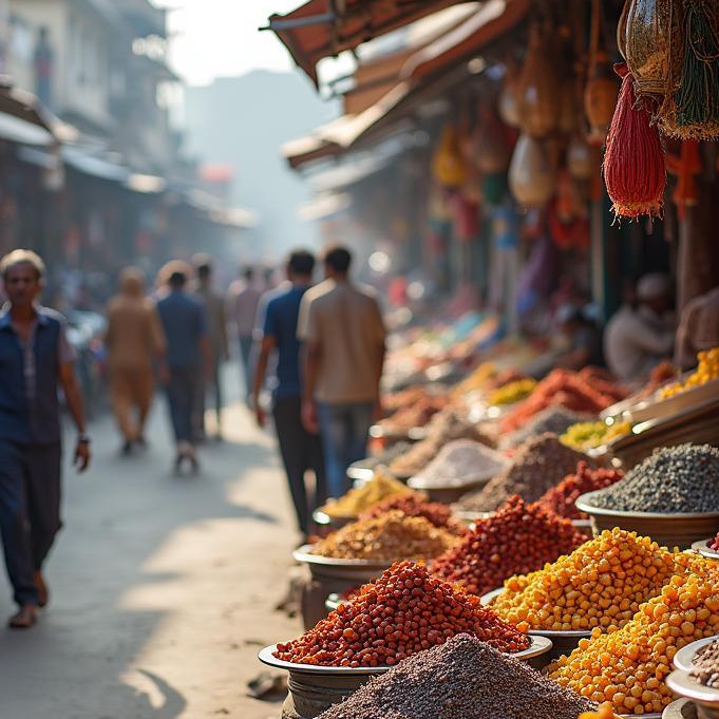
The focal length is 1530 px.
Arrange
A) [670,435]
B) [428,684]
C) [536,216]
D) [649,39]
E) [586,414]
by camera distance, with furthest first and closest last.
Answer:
[536,216], [586,414], [670,435], [649,39], [428,684]

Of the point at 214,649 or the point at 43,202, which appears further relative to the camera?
the point at 43,202

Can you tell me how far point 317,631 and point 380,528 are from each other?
171 centimetres

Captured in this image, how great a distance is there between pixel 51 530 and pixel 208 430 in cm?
1121

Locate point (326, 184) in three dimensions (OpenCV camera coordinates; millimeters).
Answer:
(-746, -3987, 34834)

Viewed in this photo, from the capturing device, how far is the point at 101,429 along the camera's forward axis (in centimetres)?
1937

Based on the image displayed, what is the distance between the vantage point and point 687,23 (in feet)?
13.2

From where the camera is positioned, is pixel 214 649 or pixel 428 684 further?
pixel 214 649

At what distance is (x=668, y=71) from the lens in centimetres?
401

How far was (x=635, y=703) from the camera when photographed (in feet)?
11.8

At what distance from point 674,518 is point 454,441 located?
3.28 meters

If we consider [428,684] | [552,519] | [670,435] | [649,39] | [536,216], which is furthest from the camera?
[536,216]

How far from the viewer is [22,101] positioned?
1321cm

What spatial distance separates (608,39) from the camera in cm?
809

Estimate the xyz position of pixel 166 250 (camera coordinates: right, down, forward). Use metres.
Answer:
(-5.91, -3.33, 46.75)

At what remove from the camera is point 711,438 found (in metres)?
6.11

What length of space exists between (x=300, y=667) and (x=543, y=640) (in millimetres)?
660

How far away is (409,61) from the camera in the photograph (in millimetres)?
11296

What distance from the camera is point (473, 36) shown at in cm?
971

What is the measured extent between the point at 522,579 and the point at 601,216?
271 inches

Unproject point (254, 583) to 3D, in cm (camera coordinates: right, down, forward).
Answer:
(-61, 130, 883)

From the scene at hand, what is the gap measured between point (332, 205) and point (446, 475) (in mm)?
35656

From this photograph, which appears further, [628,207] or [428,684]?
[628,207]
